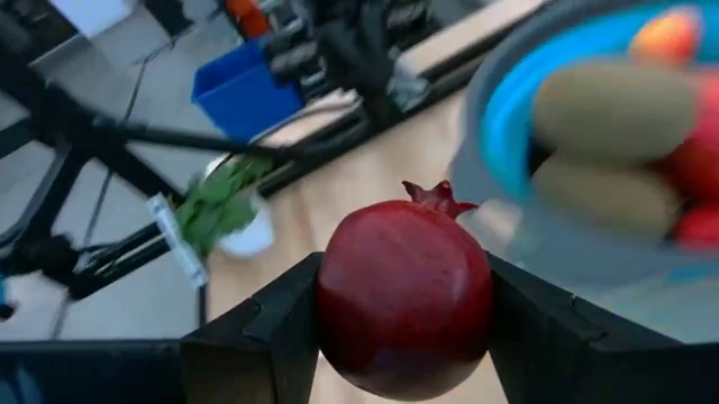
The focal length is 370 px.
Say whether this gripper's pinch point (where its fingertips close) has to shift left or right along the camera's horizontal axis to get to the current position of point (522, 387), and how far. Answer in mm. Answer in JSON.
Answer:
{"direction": "right", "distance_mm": 24}

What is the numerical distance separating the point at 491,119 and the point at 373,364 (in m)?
0.193

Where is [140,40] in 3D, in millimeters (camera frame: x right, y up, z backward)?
(-2524, 1870, -4153)

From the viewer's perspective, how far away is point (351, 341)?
0.082 metres

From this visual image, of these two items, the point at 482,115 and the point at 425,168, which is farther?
the point at 425,168

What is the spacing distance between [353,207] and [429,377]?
44.5 cm

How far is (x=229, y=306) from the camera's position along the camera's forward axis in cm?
50.5

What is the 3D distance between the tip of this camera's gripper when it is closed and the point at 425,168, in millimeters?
421

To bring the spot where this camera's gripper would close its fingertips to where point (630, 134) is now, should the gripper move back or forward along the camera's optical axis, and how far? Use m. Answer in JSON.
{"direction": "forward", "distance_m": 0.058}

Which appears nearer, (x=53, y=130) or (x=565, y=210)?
(x=565, y=210)

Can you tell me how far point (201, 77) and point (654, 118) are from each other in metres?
2.408

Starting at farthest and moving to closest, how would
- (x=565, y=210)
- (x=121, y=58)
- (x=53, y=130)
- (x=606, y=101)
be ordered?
(x=121, y=58)
(x=53, y=130)
(x=565, y=210)
(x=606, y=101)

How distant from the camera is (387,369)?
0.081 meters

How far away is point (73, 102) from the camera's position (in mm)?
434

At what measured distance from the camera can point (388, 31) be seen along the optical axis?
0.375 metres

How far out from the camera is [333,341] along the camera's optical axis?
0.280ft

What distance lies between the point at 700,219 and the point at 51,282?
2.693ft

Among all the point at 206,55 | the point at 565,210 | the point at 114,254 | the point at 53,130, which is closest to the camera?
the point at 565,210

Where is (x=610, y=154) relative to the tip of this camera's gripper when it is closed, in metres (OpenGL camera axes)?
(0.112, 0.043, -0.069)

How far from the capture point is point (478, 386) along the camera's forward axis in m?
0.335

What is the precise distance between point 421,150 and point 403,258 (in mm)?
475

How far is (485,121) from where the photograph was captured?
0.228m

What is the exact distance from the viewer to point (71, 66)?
4579 millimetres

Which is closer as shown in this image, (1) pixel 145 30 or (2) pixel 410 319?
(2) pixel 410 319

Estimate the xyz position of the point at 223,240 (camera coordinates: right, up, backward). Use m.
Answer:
(-0.185, -0.050, -0.490)

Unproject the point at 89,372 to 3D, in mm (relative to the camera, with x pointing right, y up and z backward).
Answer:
(-27, -17, -36)

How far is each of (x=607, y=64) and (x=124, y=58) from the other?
4949mm
